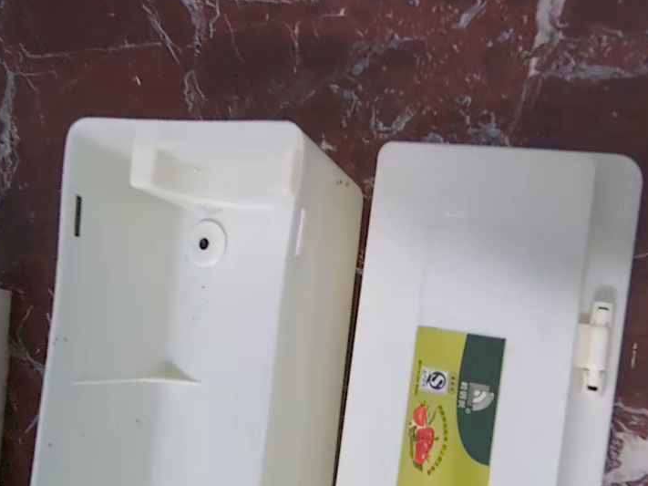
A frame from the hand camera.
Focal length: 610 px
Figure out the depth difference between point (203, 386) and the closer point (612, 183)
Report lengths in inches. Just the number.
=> 3.0
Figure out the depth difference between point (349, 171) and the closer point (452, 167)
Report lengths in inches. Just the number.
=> 2.1
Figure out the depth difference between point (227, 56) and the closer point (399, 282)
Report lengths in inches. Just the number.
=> 3.3
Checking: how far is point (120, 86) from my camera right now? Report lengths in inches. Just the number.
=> 12.3
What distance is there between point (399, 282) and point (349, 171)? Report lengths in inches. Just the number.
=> 2.6
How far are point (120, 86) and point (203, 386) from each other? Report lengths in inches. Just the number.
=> 5.4
